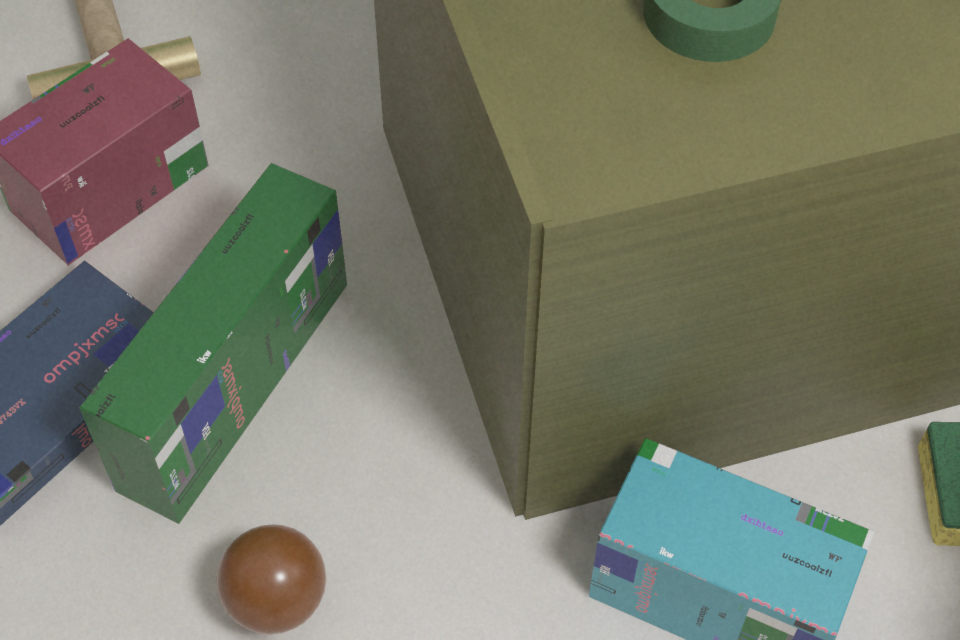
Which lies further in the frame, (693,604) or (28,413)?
(28,413)

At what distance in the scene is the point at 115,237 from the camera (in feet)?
3.086

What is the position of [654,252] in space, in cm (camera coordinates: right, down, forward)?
(7.6, -2.9, 64.9)

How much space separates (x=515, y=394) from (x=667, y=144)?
0.165m

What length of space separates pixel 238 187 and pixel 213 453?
20.6 centimetres

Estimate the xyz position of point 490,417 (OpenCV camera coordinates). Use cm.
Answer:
(0.6, 5.5, 83.6)

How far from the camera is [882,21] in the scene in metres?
0.678

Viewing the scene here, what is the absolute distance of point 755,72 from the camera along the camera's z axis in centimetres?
66.0

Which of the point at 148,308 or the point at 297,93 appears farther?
the point at 297,93

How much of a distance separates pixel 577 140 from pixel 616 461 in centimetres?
22.9

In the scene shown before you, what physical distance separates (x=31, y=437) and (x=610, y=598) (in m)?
0.332

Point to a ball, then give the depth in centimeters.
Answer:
[271,579], 75.4 centimeters

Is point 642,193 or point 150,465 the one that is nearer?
point 642,193

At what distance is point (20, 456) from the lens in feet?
2.709

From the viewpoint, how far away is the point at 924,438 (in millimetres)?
844

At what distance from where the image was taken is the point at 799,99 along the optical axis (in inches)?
25.65

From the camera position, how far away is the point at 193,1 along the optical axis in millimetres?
1057

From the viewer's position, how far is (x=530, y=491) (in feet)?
2.641
